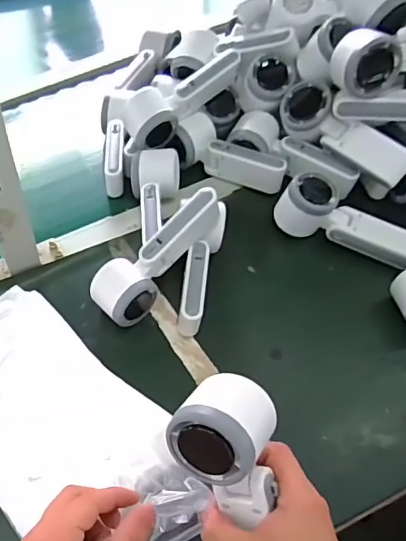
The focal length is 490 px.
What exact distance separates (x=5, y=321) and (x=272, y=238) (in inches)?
14.00

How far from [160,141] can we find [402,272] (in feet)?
1.074

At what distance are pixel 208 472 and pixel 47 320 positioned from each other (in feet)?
0.836

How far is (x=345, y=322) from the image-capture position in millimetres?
602

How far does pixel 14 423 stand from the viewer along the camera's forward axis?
40.2 centimetres

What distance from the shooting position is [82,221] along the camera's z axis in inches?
29.03

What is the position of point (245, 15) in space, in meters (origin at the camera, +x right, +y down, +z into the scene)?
(0.039, -0.319, 0.763)

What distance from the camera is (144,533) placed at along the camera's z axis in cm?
30.2

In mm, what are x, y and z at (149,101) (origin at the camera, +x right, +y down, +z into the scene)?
(-76, -198, 667)

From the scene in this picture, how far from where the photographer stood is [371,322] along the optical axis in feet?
1.948

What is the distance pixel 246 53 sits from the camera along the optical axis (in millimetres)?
724

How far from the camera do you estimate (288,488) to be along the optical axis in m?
0.322

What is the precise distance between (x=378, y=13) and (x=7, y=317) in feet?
1.766

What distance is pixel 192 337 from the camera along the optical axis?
55.3 centimetres

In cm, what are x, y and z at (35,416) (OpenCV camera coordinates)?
(-15.2, 13.1, 41.1)

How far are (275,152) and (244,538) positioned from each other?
51.7 centimetres

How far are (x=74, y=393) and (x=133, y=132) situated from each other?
1.201ft

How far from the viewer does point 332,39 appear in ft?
2.207
